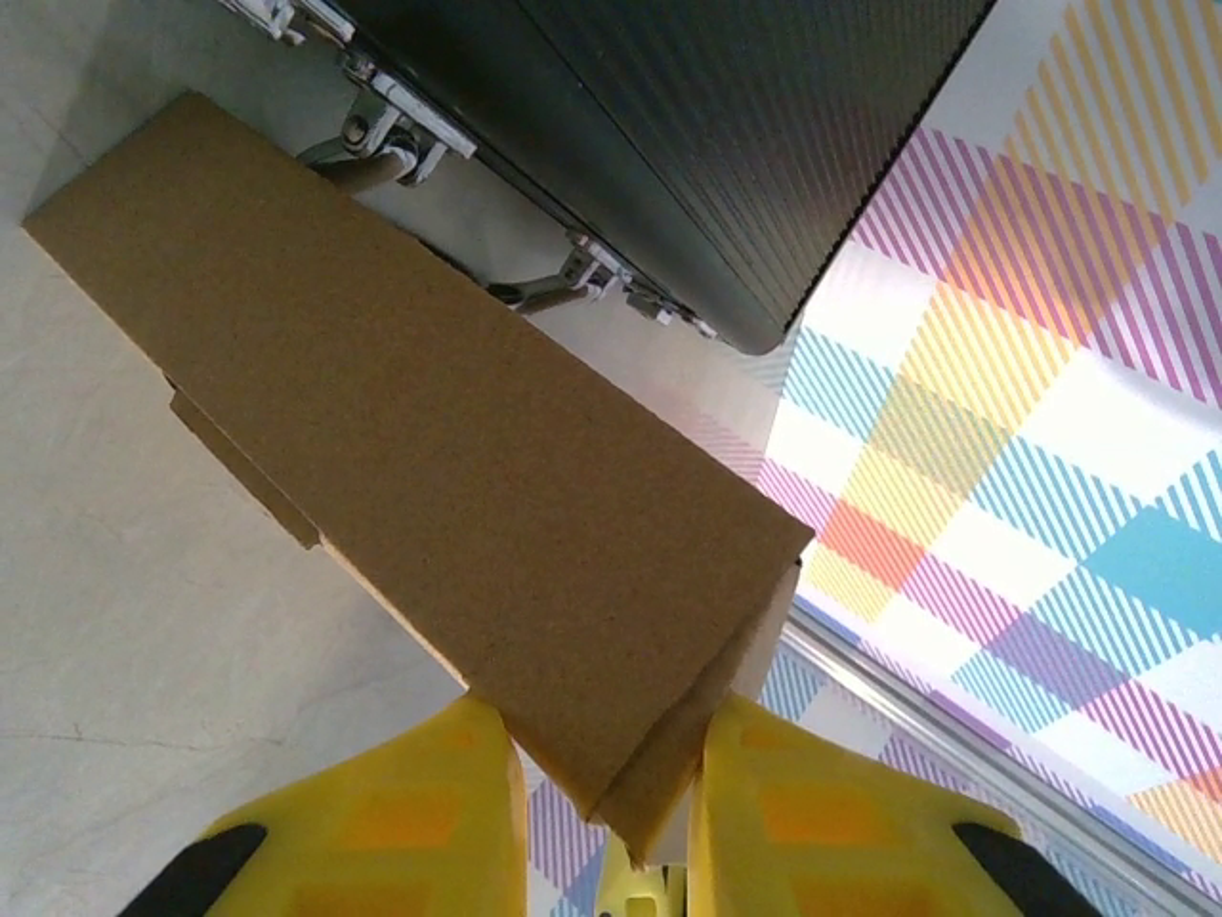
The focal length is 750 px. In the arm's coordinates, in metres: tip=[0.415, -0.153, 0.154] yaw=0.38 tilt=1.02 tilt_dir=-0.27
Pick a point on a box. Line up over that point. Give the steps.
Box: at (440, 478)
Going straight down, the gripper lands at: (30, 288)
Error right in the image ≈ 0.012 m
Error up in the image ≈ 0.011 m (measured in the arm's xy plane; from this camera angle, the point appears below the landing spot)
Image right, in the arm's axes = (cos(yaw), sin(yaw)) = (cos(0.38), sin(0.38)) = (0.929, 0.371)
Image up, in the arm's axes = (-sin(yaw), cos(yaw)) = (-0.371, 0.929)
Move = error right * image right + error up * image up = 0.012 * (0.929, 0.371) + 0.011 * (-0.371, 0.929) = (0.007, 0.015) m
Target = tip + move = (0.415, -0.153) + (0.007, 0.015) = (0.422, -0.138) m
Length of the move = sqrt(0.007^2 + 0.015^2) = 0.017 m
Lined up to begin with (within 0.02 m)? 0.017 < 0.02, so yes
